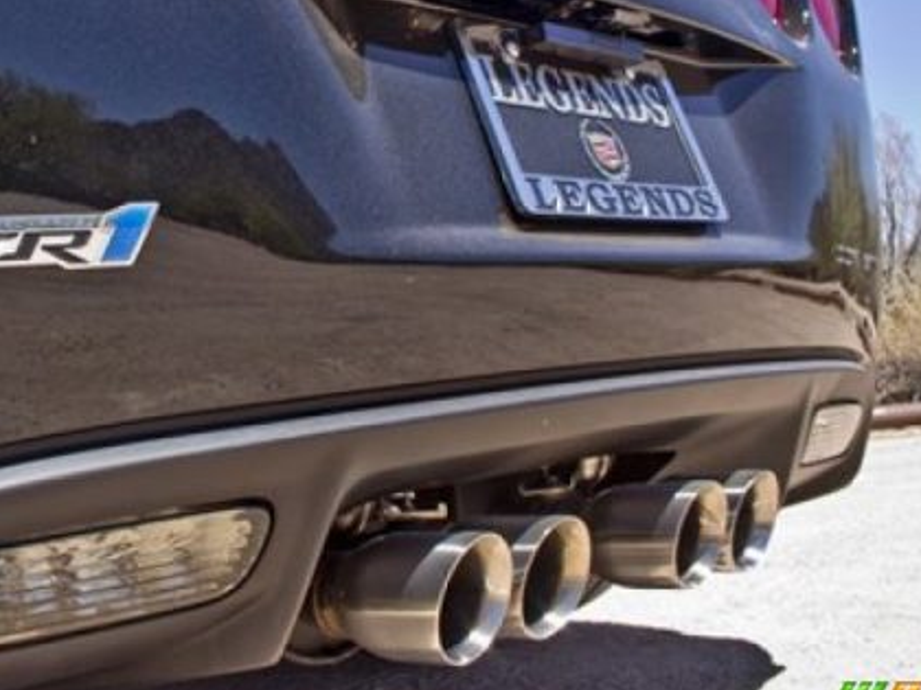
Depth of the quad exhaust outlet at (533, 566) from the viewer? 2.18 metres
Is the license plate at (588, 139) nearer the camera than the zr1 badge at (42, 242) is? no
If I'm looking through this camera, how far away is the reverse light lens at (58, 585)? 1.79 metres
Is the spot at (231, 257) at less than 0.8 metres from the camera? no
